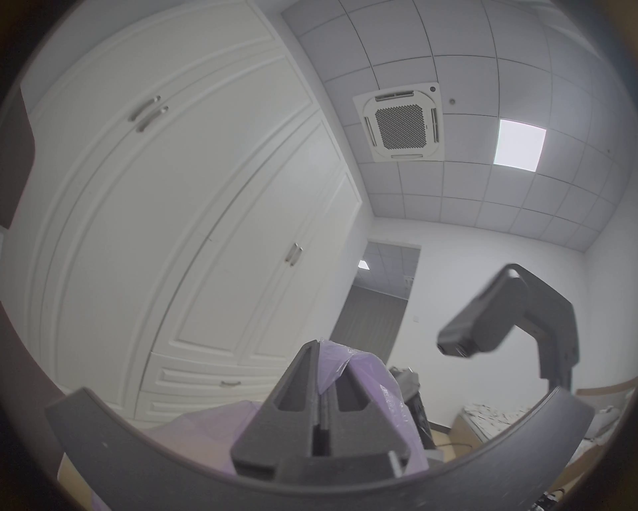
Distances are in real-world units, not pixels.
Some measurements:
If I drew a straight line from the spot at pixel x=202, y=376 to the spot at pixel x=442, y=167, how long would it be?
273.0 cm
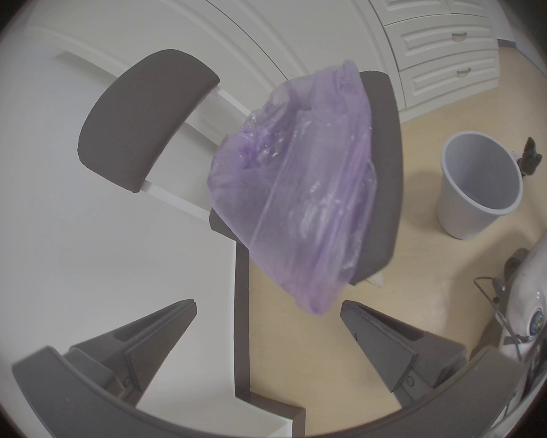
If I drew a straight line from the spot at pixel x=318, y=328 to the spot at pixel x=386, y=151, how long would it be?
57.8 cm
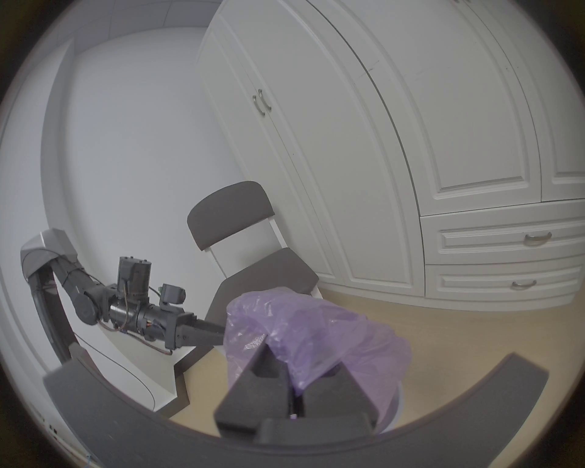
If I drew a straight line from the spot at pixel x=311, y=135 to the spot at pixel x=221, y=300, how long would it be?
66.4 cm
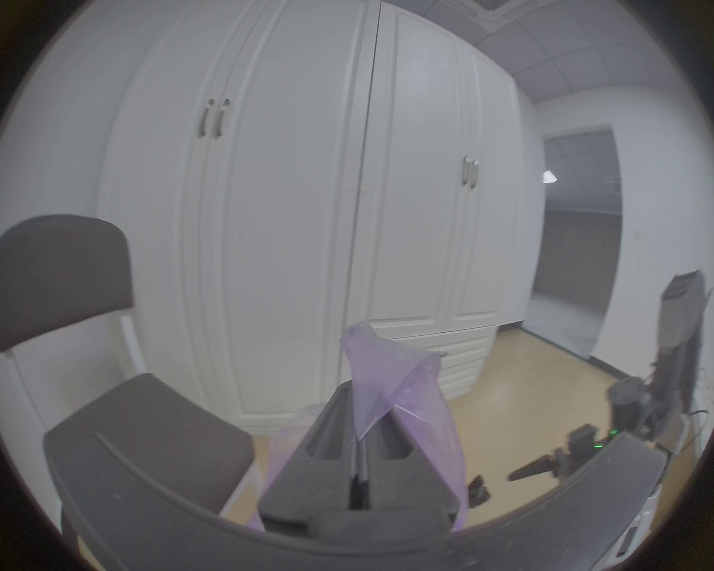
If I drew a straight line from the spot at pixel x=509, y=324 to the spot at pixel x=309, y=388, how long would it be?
232.2 cm
